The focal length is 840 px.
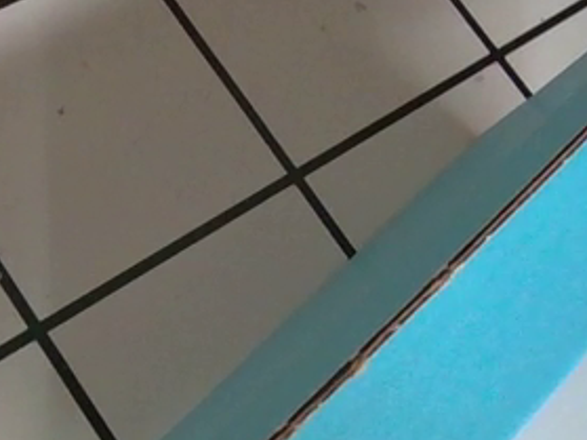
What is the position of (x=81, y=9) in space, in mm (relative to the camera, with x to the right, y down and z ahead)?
(-71, -70, 277)

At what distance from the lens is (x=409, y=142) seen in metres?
0.30

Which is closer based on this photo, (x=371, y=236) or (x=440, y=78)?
(x=371, y=236)

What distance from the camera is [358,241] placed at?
280 millimetres

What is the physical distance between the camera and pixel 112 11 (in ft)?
0.92

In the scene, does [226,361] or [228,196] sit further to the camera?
[228,196]

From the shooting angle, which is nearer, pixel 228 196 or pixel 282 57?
pixel 228 196

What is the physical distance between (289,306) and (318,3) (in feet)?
0.38

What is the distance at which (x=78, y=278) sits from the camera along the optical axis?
24.4 cm

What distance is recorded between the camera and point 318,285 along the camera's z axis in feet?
0.89

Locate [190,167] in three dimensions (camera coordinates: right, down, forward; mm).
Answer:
(-34, -17, 270)

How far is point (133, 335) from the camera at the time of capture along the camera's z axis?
0.24m

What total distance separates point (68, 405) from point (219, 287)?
6.0cm

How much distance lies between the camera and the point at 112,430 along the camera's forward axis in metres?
0.23

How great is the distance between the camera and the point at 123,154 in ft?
0.87

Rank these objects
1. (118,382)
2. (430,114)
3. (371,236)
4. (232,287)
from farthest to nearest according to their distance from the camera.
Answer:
(430,114)
(371,236)
(232,287)
(118,382)

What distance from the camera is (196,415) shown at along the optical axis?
236mm

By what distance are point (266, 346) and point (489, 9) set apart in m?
0.17

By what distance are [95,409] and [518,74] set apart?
201 mm

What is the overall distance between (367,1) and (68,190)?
135 mm

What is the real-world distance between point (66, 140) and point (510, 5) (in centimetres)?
18.3

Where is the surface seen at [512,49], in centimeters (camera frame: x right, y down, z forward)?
(8.1, -6.3, 33.2)

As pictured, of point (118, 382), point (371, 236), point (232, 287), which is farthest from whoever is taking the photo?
point (371, 236)
